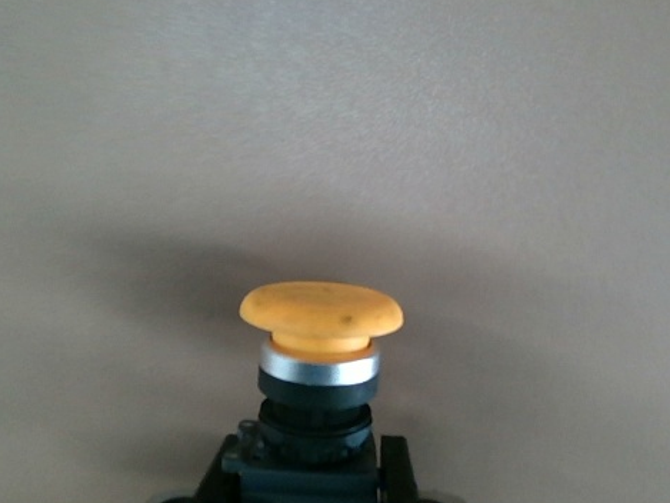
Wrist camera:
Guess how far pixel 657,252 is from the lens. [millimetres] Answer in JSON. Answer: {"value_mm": 176}
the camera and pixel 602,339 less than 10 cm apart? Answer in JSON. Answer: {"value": false}
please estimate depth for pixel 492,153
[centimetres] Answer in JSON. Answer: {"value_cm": 17.2}
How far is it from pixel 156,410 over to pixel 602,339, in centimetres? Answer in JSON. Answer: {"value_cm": 15.0}
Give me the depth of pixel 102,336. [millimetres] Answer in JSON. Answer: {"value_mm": 179}
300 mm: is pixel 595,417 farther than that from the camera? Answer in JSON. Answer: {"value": false}
